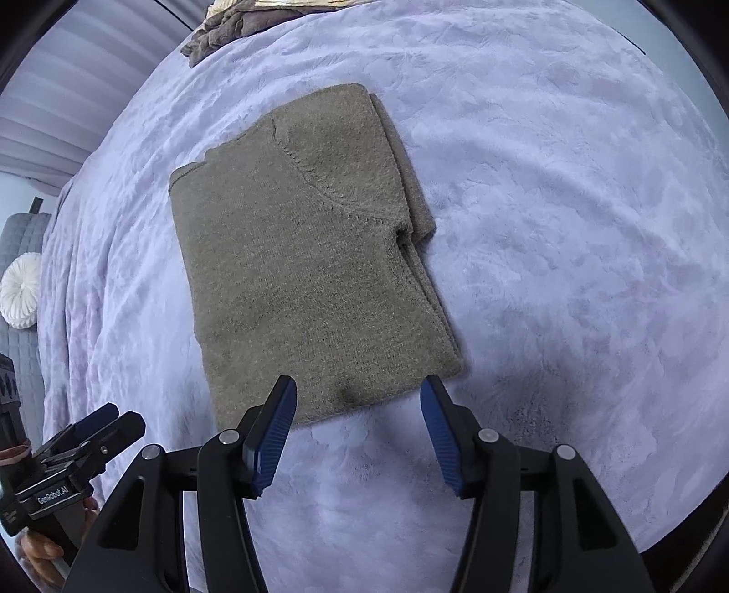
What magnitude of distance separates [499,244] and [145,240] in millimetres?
458

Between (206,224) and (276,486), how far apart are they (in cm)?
23.4

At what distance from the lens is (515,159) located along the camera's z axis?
0.528 ft

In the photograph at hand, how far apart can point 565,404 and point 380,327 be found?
0.129 m

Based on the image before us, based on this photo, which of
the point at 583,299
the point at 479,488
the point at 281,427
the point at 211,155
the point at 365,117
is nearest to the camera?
the point at 479,488

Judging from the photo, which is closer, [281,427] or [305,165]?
[281,427]

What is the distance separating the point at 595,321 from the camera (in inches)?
5.17

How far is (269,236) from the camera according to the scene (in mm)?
196

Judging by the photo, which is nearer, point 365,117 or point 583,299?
point 583,299

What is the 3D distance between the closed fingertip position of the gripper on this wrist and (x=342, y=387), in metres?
0.039

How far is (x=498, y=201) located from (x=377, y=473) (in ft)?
0.676

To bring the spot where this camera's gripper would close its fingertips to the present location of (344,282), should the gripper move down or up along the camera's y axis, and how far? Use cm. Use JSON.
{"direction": "up", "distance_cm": 5.5}

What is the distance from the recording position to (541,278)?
0.495 ft

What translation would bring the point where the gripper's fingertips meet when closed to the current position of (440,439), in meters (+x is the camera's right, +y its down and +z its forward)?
(0.029, 0.009, -0.039)

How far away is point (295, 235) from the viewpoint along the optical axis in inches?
7.48

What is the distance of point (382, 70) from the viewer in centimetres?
20.3

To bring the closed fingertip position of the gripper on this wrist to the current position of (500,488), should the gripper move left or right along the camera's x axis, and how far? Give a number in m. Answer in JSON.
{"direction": "right", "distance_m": 0.035}

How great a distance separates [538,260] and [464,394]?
9.8 cm

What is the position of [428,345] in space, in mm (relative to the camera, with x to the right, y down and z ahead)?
(40, 19, 154)

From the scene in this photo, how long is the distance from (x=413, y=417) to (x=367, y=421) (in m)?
0.032

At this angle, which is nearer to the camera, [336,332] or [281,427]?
[281,427]

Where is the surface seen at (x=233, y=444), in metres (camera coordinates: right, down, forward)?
(-0.037, 0.040, 0.073)

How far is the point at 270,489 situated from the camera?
20.3 cm

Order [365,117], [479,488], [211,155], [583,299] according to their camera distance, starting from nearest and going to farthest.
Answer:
[479,488] < [583,299] < [365,117] < [211,155]

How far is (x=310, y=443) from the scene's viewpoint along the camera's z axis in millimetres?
194

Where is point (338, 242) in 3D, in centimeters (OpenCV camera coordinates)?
(-1.2, -4.5, 17.8)

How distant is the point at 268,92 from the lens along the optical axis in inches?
9.74
